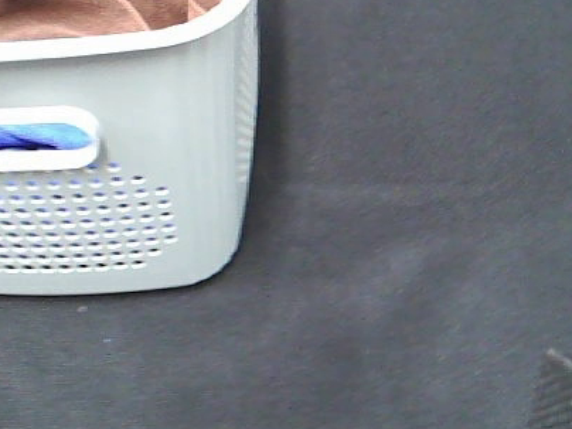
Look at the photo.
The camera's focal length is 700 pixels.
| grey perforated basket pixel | [186, 155] |
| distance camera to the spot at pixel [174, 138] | 32 cm |
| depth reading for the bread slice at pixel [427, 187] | Not in the image |
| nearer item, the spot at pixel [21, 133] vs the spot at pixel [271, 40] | The spot at pixel [21, 133] |
